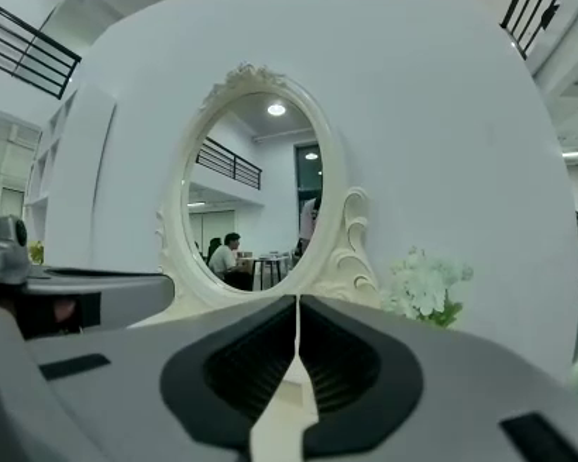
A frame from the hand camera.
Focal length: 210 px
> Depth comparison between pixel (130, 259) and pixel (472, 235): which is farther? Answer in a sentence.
For pixel (130, 259) versus pixel (472, 235), the deeper object is pixel (130, 259).
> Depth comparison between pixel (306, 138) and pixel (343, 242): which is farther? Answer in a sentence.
For pixel (306, 138) versus pixel (343, 242), the deeper object is pixel (306, 138).
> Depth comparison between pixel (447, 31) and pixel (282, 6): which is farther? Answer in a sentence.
For pixel (447, 31) versus pixel (282, 6), the deeper object is pixel (282, 6).
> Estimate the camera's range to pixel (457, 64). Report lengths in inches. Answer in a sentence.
From the lens, pixel (457, 64) is about 15.3 inches away.
